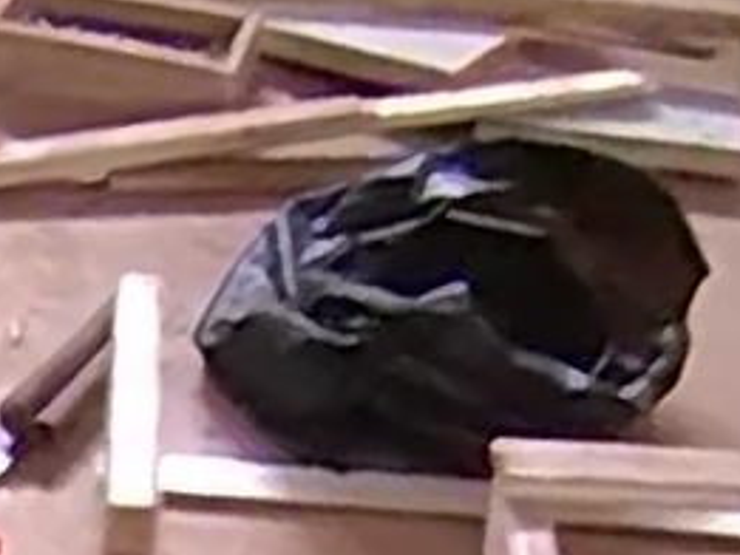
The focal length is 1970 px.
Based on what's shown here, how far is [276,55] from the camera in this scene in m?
1.049

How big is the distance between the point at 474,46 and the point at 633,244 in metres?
0.215

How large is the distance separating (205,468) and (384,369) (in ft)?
0.271

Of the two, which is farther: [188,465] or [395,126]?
[395,126]

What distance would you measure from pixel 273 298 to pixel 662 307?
16.0cm

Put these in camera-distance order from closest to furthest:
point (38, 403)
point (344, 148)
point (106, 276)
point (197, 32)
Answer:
point (38, 403), point (106, 276), point (344, 148), point (197, 32)

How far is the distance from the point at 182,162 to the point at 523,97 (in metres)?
0.175

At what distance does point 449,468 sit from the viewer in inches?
29.68

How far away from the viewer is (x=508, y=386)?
0.765 meters

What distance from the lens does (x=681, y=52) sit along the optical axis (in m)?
1.088

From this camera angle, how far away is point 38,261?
0.870m

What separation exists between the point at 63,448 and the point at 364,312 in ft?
0.427

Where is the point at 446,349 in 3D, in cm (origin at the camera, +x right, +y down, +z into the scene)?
(2.9, 2.7, 76.3)

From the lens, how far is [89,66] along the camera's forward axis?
1.004m

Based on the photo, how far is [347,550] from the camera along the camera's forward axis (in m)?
0.747

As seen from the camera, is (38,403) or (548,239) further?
(548,239)

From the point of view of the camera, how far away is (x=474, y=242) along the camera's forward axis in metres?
0.884

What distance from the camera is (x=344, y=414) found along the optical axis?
781 millimetres

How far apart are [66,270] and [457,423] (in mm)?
207

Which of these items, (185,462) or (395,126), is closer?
(185,462)

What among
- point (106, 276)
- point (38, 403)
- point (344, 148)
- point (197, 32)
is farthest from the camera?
point (197, 32)

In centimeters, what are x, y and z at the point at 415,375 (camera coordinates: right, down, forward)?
(1.7, 3.7, 76.4)

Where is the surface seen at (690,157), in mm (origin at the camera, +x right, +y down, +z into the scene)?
(158, -61, 1016)
